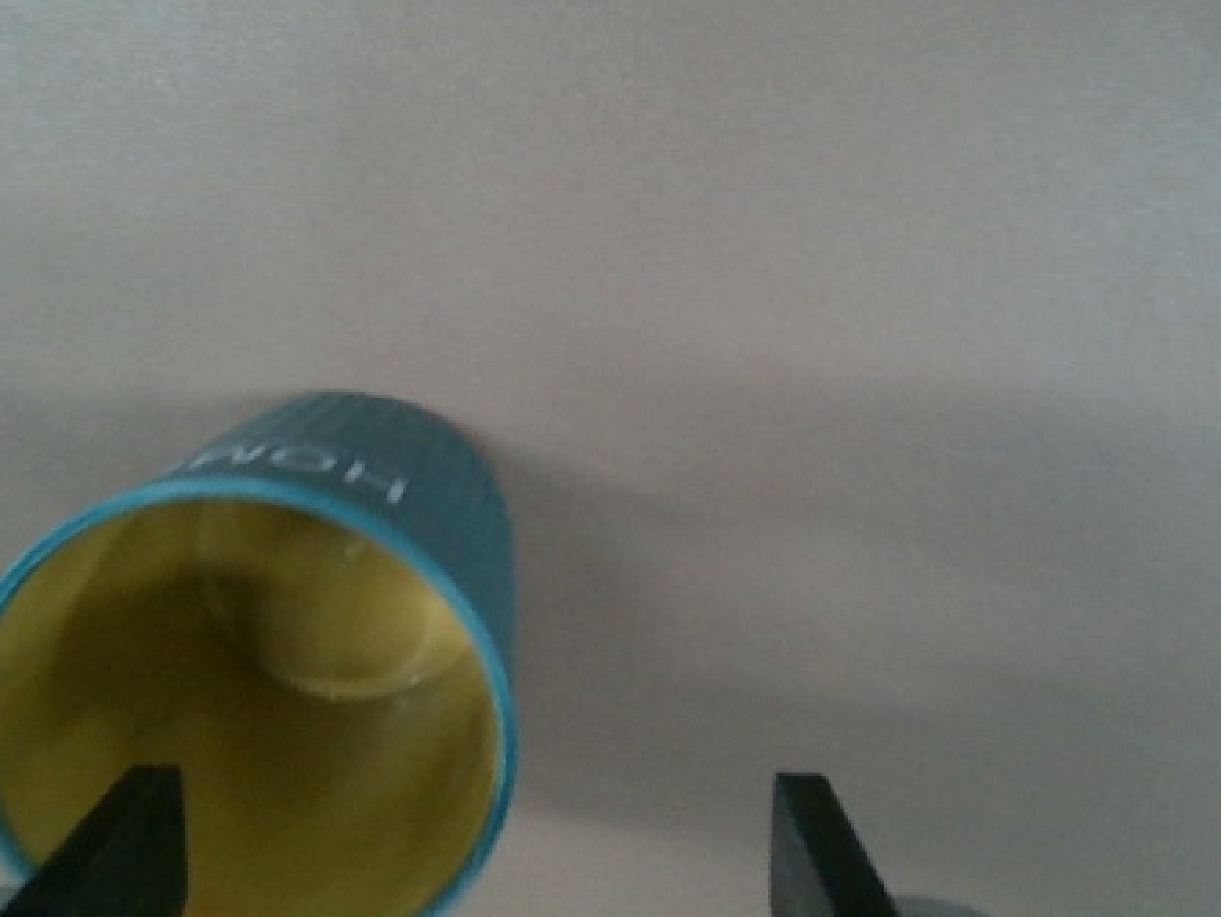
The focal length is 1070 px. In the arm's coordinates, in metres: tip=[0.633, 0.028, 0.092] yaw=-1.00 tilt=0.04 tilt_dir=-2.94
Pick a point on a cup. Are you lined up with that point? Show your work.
Cup: at (280, 622)
Where the gripper would land: (489, 795)
Offset right in the picture: about -0.056 m
Offset up in the picture: about -0.003 m
Picture right, in the arm's axes = (cos(yaw), sin(yaw)) = (cos(-1.00), sin(-1.00)) = (0.540, -0.841)
Picture up, in the arm's axes = (-sin(yaw), cos(yaw)) = (0.841, 0.540)
Move = offset right * picture right + offset up * picture up = -0.056 * (0.540, -0.841) + (-0.003) * (0.841, 0.540) = (-0.033, 0.045) m
New position = tip + move = (0.633, 0.028) + (-0.033, 0.045) = (0.600, 0.073) m
Distance to move = sqrt((-0.033)^2 + 0.045^2) = 0.056 m
Lined up (within 0.02 m)? 0.056 >= 0.02, so no
